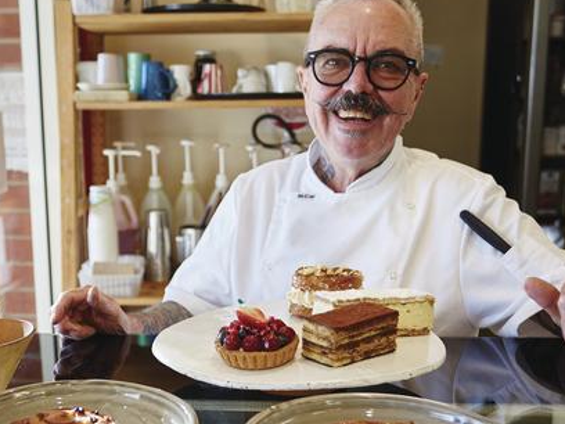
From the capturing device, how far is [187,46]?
7.61 ft

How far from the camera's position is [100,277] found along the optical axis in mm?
2037

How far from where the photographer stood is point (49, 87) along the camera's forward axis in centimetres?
214

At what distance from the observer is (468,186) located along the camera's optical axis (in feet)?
4.72

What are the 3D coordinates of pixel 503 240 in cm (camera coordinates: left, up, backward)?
(-43, -6, -134)

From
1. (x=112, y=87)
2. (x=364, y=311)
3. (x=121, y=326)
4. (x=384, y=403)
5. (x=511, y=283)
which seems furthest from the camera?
(x=112, y=87)

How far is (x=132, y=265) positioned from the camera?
2.07 m

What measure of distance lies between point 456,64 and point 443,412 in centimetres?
428

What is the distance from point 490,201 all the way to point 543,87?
126cm

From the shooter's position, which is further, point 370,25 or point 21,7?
point 21,7

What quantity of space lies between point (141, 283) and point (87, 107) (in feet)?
1.93

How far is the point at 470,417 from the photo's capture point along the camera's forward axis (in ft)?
2.10

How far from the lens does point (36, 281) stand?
88.7 inches

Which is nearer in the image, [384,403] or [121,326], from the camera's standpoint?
[384,403]

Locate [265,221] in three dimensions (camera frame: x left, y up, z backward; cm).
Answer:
(4, -2, -150)

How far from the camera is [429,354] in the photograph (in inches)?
34.7

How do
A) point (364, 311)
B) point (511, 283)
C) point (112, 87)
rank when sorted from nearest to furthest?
1. point (364, 311)
2. point (511, 283)
3. point (112, 87)

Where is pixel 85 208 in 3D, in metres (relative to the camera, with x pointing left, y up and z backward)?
(0.66, 0.01, -2.19)

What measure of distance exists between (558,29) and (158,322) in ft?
6.33

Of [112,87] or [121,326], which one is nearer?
[121,326]

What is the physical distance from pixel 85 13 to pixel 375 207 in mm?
1118

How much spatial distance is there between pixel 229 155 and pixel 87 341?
1.45 meters

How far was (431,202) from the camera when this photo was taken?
1.43m
